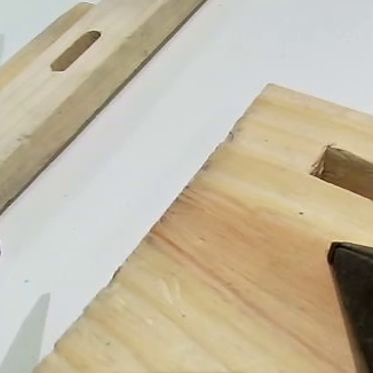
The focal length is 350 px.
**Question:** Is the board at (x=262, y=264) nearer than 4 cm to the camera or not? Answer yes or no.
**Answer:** no

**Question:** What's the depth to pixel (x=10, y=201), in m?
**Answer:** about 0.153 m

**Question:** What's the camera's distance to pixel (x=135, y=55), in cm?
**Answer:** about 18.8 cm

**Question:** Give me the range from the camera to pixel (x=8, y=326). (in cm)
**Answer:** about 12.0 cm

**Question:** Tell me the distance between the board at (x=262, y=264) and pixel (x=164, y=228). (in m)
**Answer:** about 0.032 m

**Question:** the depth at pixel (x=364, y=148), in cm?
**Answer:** about 11.6 cm

